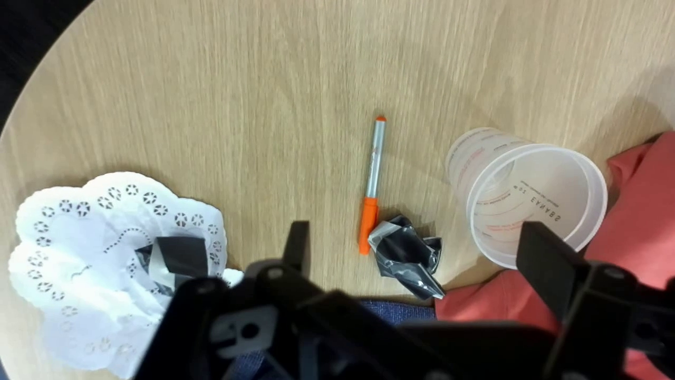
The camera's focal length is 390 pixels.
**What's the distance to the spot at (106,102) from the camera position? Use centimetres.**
approximately 32.6 cm

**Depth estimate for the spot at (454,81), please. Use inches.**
approximately 13.2 in

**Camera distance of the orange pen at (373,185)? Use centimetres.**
approximately 35.8 cm

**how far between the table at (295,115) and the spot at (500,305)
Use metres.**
approximately 0.281 m

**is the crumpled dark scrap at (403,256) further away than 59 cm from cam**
no

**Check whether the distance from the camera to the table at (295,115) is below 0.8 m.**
yes

